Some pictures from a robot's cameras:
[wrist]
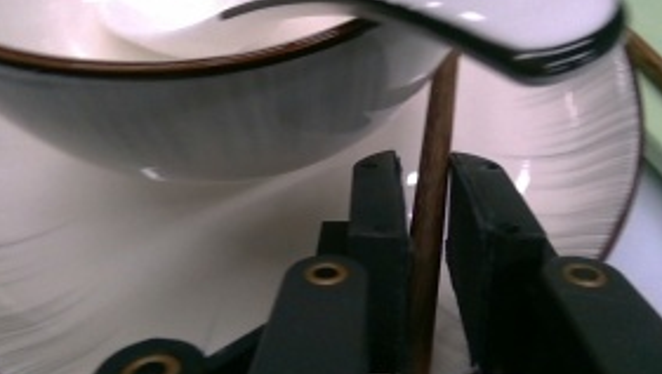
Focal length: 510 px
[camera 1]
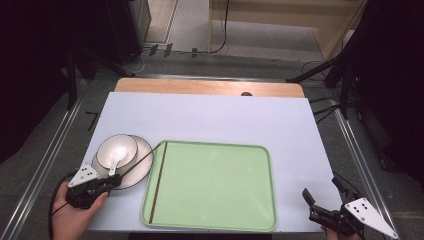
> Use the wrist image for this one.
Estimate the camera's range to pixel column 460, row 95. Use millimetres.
Estimated at 153 millimetres.
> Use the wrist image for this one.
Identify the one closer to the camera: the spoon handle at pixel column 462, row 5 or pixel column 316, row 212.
I'd say the spoon handle at pixel column 462, row 5.
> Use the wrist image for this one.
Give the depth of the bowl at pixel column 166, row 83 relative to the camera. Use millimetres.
It's 67 millimetres away.
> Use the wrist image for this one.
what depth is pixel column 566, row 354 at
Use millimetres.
It's 59 millimetres away.
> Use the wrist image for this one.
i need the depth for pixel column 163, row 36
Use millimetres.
Roughly 133 millimetres from the viewpoint.
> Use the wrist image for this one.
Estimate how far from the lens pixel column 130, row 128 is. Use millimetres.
Pixel column 130, row 128 sits about 77 millimetres away.
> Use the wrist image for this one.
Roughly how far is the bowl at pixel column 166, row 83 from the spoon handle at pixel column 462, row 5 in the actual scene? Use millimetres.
Estimated: 38 millimetres.
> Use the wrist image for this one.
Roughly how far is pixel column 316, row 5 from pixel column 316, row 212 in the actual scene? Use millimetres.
Straight line: 69 millimetres.
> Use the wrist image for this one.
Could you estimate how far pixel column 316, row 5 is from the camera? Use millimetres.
It's about 73 millimetres away.
